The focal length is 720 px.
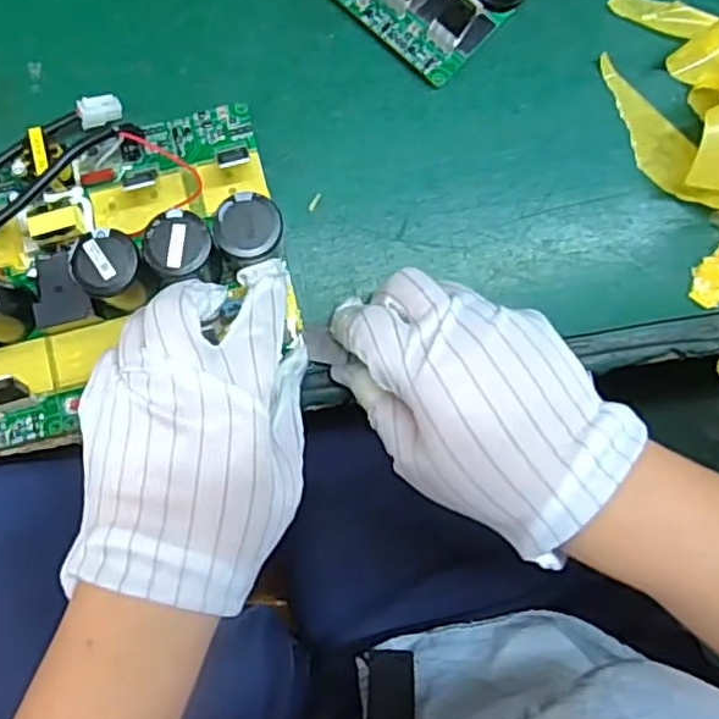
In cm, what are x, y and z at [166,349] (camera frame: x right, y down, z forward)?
(-7.6, -0.5, 27.3)

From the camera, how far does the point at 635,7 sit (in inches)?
14.61

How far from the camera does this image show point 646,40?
368 mm

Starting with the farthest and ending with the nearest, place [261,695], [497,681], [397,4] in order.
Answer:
[261,695]
[497,681]
[397,4]

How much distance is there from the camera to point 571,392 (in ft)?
0.982

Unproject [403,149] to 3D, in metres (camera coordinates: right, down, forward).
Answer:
(0.021, -0.109, 0.359)

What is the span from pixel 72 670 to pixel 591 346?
10.45 inches

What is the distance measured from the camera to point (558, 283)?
36.4 cm

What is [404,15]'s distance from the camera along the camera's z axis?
1.160 feet

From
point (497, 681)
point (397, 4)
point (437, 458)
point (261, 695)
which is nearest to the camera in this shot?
point (437, 458)

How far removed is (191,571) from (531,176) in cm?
24.4

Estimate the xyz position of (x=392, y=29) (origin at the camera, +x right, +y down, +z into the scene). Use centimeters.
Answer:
(1.6, -17.0, 35.3)

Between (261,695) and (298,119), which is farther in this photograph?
(261,695)

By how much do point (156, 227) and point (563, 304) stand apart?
0.656 ft

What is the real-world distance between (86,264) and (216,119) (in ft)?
0.361

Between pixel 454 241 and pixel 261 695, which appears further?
pixel 261 695

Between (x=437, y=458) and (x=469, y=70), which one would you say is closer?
(x=437, y=458)

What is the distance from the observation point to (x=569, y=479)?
286 mm

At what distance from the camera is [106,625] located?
0.856 feet

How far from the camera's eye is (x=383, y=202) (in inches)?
14.04

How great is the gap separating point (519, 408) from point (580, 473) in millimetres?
31

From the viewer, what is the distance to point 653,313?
368mm

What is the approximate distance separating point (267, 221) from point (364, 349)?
0.067m
